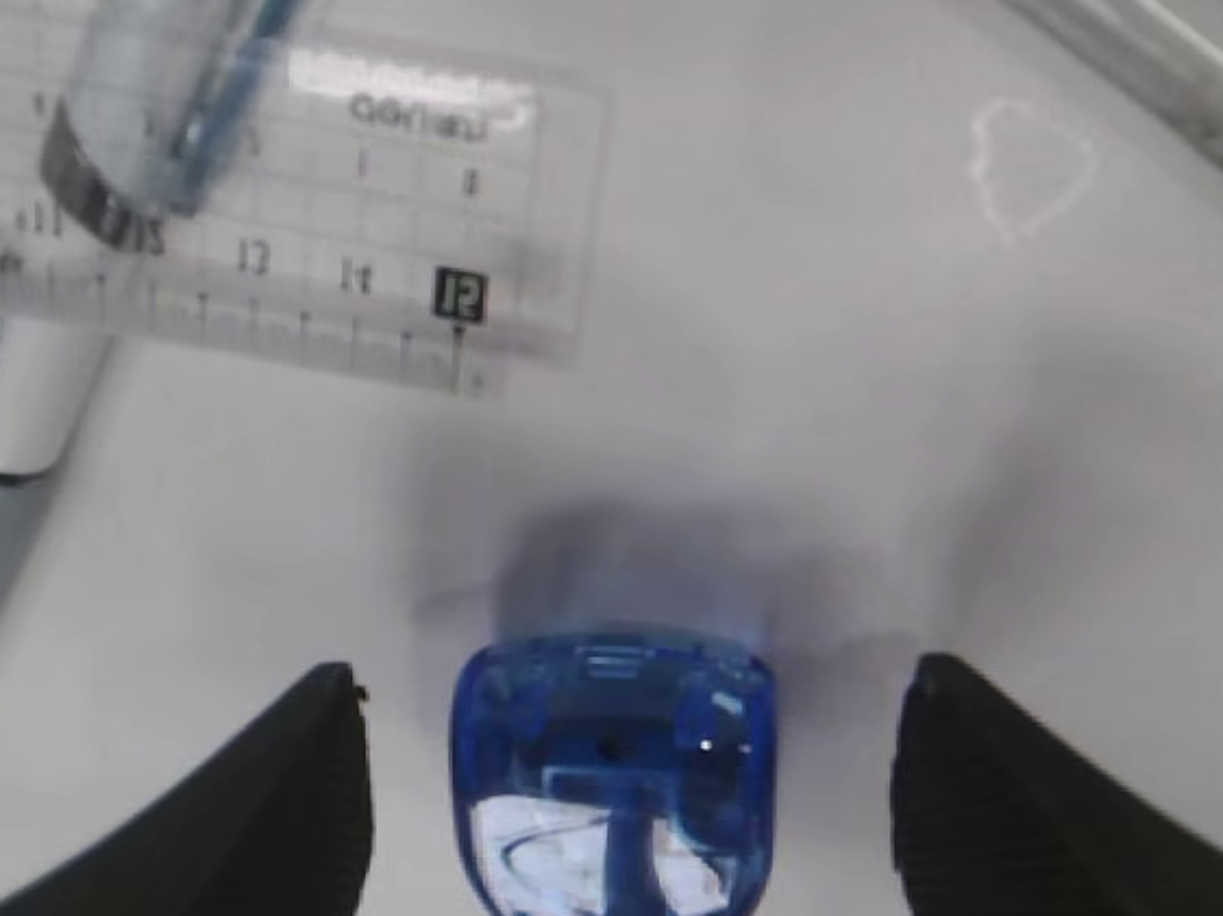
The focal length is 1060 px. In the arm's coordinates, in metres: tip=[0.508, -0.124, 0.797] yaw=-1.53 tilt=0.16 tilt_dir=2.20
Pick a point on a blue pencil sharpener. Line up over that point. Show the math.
Blue pencil sharpener: at (612, 795)
Where the gripper would land: (625, 690)
Error right in the image ≈ -0.001 m
Error up in the image ≈ -0.008 m
Image right, in the arm's axes = (cos(yaw), sin(yaw)) = (cos(-1.53), sin(-1.53)) = (0.041, -0.999)
Image up, in the arm's axes = (-sin(yaw), cos(yaw)) = (0.999, 0.041)
Move = error right * image right + error up * image up = -0.001 * (0.041, -0.999) + (-0.008) * (0.999, 0.041) = (-0.008, 0.001) m
Goal = tip + move = (0.508, -0.124) + (-0.008, 0.001) = (0.500, -0.123) m
Distance to move = sqrt((-0.008)^2 + 0.001^2) = 0.008 m
Lined up to begin with (within 0.02 m)? 0.008 < 0.02, so yes
